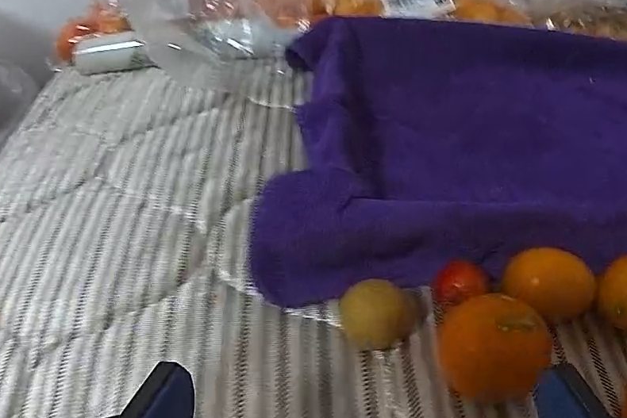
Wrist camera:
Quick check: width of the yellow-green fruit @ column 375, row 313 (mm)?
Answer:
27
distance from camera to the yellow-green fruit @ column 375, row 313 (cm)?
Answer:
17.4
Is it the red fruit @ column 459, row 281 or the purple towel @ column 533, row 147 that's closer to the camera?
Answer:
red fruit
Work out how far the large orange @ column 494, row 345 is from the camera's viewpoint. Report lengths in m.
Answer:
0.155
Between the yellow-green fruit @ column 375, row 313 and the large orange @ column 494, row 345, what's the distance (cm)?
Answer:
4.4
